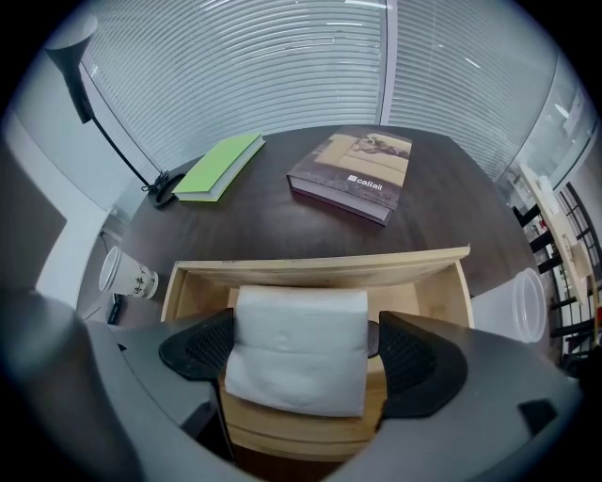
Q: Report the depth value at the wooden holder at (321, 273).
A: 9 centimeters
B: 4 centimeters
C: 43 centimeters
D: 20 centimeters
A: A: 9 centimeters
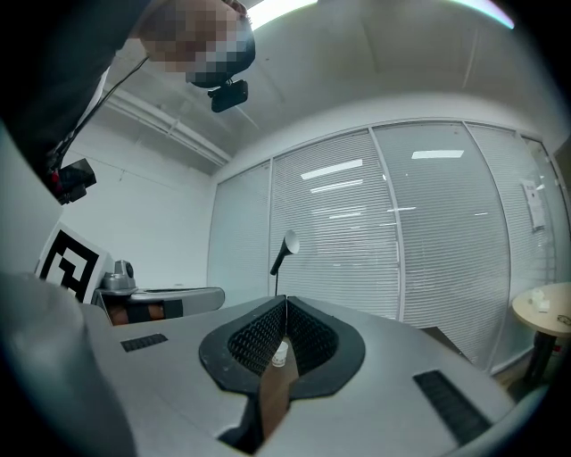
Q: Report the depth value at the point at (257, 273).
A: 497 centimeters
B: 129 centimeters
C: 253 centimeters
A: B: 129 centimeters
